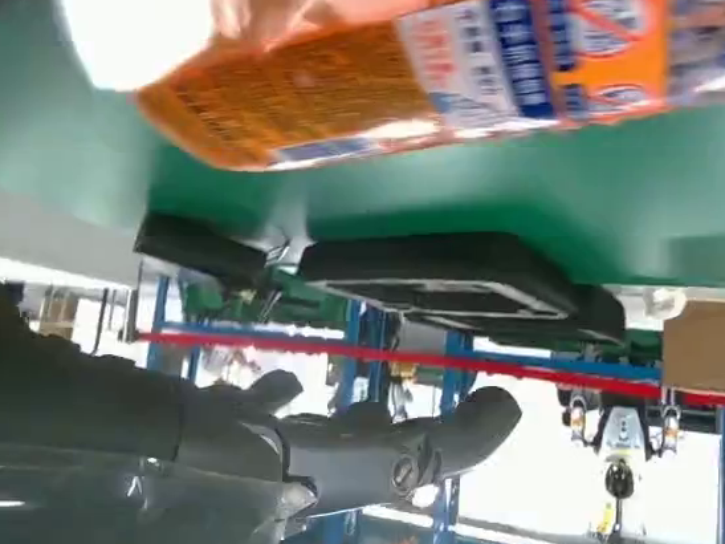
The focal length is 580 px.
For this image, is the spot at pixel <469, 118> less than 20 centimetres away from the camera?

Yes

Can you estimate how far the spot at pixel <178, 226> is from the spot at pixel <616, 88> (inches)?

It comes to 20.2 inches.

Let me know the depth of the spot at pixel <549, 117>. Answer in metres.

The spot at pixel <549, 117> sits about 0.132 metres away.

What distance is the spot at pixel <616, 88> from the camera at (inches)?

I'd estimate 4.7 inches.

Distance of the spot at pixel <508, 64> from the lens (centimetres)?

Its depth is about 11.8 centimetres.

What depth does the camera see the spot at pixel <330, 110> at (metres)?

Around 0.140 metres.

